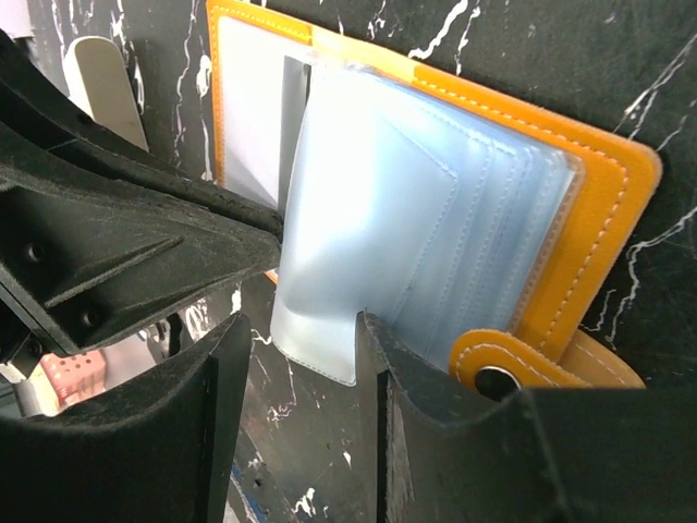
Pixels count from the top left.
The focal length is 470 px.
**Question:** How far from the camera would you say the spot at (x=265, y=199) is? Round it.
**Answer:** Approximately 18 cm.

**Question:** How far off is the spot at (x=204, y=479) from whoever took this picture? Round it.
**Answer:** It's 9 cm away.

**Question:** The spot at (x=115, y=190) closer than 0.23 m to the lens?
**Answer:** Yes

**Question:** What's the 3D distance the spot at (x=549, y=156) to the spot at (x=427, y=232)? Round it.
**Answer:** Around 3 cm.

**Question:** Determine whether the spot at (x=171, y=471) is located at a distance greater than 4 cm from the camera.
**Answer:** Yes

